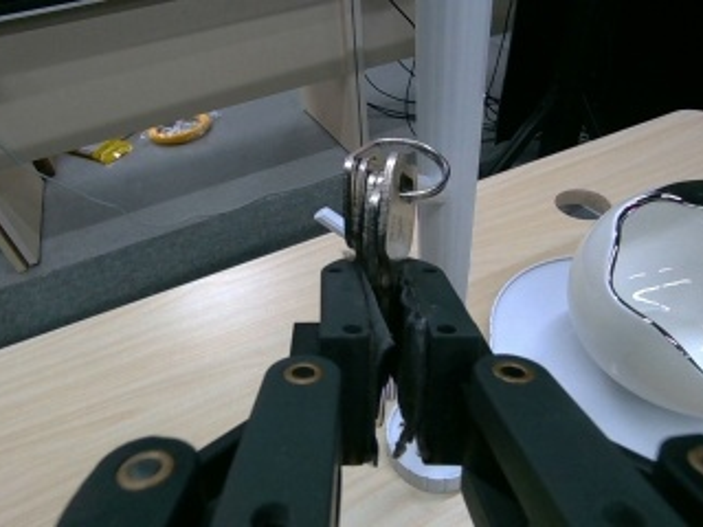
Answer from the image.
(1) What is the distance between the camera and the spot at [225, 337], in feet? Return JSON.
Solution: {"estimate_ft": 1.2}
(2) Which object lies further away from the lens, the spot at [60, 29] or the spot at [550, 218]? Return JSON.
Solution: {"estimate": "spot at [60, 29]"}
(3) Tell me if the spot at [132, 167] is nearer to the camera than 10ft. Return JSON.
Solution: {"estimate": true}
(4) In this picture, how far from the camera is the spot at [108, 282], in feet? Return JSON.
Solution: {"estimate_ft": 4.8}
